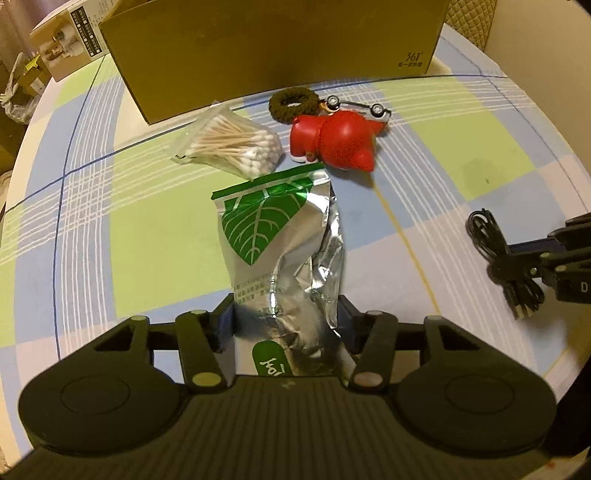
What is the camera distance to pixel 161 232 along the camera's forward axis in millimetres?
192

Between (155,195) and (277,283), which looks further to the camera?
(155,195)

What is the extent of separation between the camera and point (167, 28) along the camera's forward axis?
15.5 centimetres

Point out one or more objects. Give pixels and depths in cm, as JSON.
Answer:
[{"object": "foil pouch", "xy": [284, 240], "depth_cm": 13.3}]

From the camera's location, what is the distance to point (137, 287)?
0.174 m

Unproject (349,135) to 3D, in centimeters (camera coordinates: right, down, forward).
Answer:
(4.2, -6.8, 17.9)

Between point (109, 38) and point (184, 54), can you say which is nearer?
point (109, 38)

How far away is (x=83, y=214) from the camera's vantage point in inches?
7.94

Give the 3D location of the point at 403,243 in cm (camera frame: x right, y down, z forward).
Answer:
(8.2, 0.6, 18.3)

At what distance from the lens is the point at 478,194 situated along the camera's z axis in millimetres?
200

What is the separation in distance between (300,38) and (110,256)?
244 millimetres

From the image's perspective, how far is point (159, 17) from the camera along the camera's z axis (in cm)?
14.2

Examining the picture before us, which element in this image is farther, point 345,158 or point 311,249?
point 345,158

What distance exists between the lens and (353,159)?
0.602ft

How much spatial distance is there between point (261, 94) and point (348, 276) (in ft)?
0.640

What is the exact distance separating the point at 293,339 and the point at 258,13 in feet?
0.756

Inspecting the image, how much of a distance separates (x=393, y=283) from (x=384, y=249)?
0.080 feet

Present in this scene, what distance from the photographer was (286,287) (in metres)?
0.125
